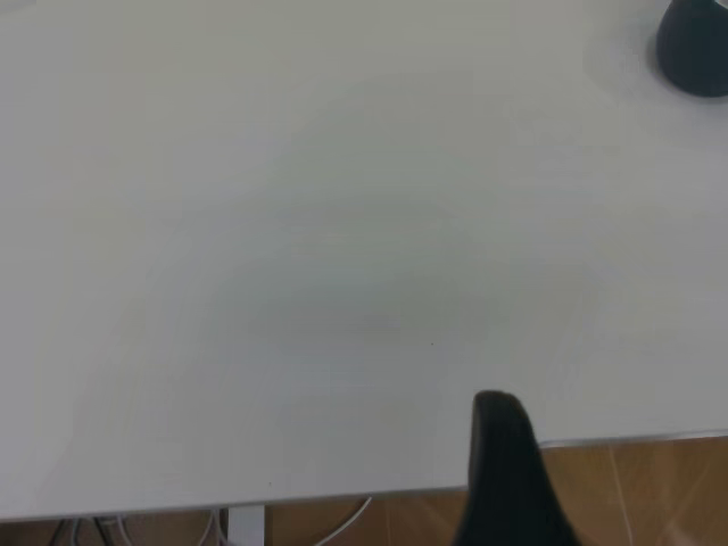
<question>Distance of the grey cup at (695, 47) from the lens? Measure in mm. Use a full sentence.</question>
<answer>The range from the camera to the grey cup at (695, 47) is 547 millimeters.</answer>
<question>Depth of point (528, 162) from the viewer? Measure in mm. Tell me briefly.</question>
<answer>The distance from the camera to point (528, 162) is 554 millimeters.</answer>
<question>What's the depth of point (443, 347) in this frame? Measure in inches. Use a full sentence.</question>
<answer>From the viewpoint of this photo, point (443, 347) is 19.1 inches away.</answer>
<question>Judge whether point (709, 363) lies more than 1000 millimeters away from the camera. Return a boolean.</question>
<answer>False</answer>
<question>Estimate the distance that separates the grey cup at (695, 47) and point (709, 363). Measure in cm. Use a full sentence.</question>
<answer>Going straight from the grey cup at (695, 47) to point (709, 363) covers 24.8 centimeters.</answer>
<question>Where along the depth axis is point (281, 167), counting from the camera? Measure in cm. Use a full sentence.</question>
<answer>The estimated depth of point (281, 167) from the camera is 55.2 centimeters.</answer>
